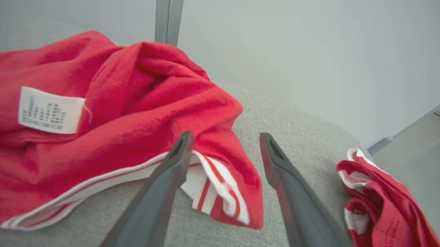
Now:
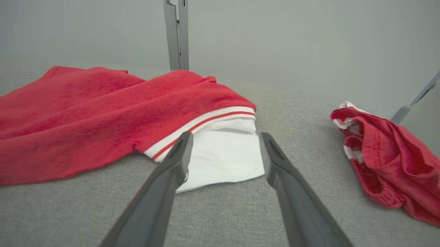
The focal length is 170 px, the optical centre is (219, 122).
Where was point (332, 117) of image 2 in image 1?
[338, 167]
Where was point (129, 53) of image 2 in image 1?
[105, 13]
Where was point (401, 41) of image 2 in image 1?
[406, 74]
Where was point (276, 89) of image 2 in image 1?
[274, 105]
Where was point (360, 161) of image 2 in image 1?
[359, 231]
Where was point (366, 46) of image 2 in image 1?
[371, 71]
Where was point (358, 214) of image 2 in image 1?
out of view
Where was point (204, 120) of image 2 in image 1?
hidden
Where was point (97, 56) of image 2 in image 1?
[65, 9]
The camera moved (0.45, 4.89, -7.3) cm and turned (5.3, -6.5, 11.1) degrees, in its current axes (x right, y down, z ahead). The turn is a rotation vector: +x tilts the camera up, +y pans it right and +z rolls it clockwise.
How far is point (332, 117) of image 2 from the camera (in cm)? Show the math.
Match in image 1: (338, 167)
Lens distortion: small
Corrected for the turn = (338, 167) rotated by (-5.3, 6.5, -11.1) degrees = (382, 160)
Shift in x = 382 - 332 = 50 px
Pixels from centre = 382 - 219 = 163 px
Depth = (focal length * move right - pixels from centre * move ahead) / shift = (170 * 0.45 - 163 * (-7.3)) / 50 = (76.5 - (-1189.9)) / 50 = 1266.4 / 50 = 25.3 cm
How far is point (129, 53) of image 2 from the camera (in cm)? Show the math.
Match in image 1: (105, 13)
Lens distortion: too large to triangulate
Depth by eye ≈ 65.3 cm
